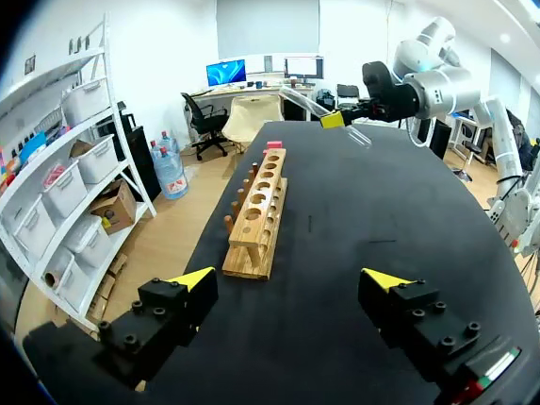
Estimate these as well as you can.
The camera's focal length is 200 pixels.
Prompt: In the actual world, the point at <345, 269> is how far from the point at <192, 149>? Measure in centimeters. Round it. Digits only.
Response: 278

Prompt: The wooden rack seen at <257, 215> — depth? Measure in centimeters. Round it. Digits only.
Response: 26

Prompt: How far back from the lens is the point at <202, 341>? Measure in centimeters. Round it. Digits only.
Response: 19

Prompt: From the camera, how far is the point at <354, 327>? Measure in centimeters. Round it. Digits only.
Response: 19

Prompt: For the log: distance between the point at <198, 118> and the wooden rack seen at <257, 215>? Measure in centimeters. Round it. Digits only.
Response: 208

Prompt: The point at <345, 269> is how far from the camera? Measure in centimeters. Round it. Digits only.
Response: 26

